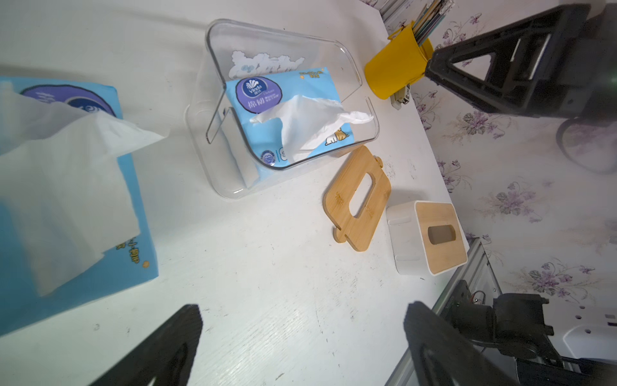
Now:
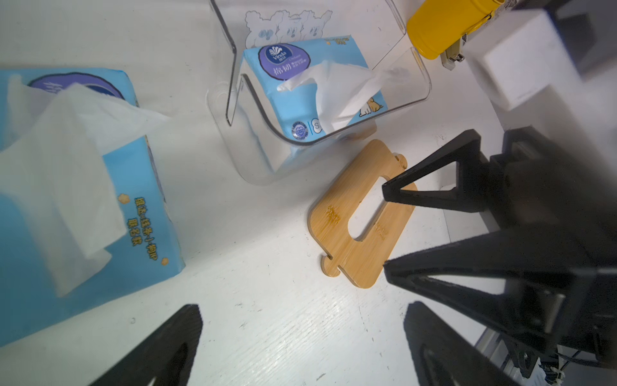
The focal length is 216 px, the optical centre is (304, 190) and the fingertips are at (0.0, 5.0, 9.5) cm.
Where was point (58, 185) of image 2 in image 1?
[73, 191]
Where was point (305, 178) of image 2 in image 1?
[273, 194]
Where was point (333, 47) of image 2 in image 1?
[306, 81]
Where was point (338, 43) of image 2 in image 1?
[312, 77]
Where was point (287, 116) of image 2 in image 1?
[258, 142]
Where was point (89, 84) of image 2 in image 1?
[81, 97]
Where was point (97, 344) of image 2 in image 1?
[57, 352]
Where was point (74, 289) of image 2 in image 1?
[55, 289]
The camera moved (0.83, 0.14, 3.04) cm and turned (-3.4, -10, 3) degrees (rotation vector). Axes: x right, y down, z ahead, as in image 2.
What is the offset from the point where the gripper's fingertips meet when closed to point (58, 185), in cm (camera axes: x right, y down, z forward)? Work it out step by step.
Match in image 1: (73, 191)
Lens distortion: small
Without the rotation = (73, 191) rotated by (3.4, 10, -3) degrees = (142, 188)
Disparity in x = 142 − 58 = 84 px
Pixels from centre = 142 − 304 = -162 px
Depth = (focal length × move right − pixels from centre × move ahead) ÷ disparity = (216 × 0.83 − (-162) × 3.04) ÷ 84 = (179.28 − (-492.48)) ÷ 84 = 671.76 ÷ 84 = 8.0 cm
Right of the camera = (x − centre x) × depth ÷ focal length = (58 − 304) × 8.0 ÷ 216 = -9.1 cm
Down from the camera = (y − centre y) × depth ÷ focal length = (185 − 190) × 8.0 ÷ 216 = -0.2 cm
From the fingertips = (right, down, depth) − fingertips = (-9.1, -0.2, 8.0) − (0.0, 5.0, 9.5) = (-9.1, -5.2, -1.5) cm
Between the fingers? no
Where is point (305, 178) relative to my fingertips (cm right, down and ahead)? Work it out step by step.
Match in image 1: (273, 194)
Lens distortion: small
Without the rotation = (273, 194) rotated by (3.4, 10, -3) degrees = (311, 182)
Disparity in x = 311 − 305 = 6 px, too small to triangulate
Estimated depth ≈ 25.2 cm
Right of the camera = (x − centre x) × depth ÷ focal length = (305 − 304) × 25.2 ÷ 216 = 0.1 cm
Down from the camera = (y − centre y) × depth ÷ focal length = (178 − 190) × 25.2 ÷ 216 = -1.4 cm
From the fingertips = (right, down, depth) − fingertips = (0.1, -1.4, 25.2) − (0.0, 5.0, 9.5) = (0.1, -6.4, 15.7) cm
Between the fingers? no
